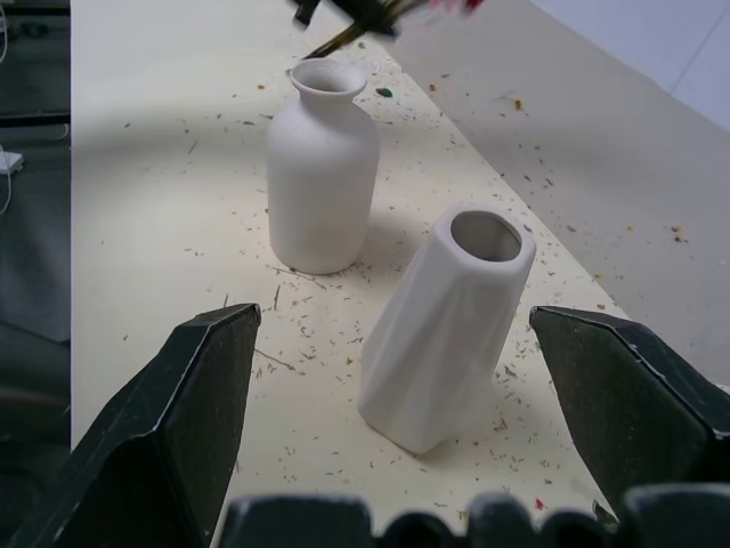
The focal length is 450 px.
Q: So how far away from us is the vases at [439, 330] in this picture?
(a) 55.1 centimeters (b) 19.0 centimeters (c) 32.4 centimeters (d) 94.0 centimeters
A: (b) 19.0 centimeters
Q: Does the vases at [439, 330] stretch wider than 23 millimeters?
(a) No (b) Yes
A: (b) Yes
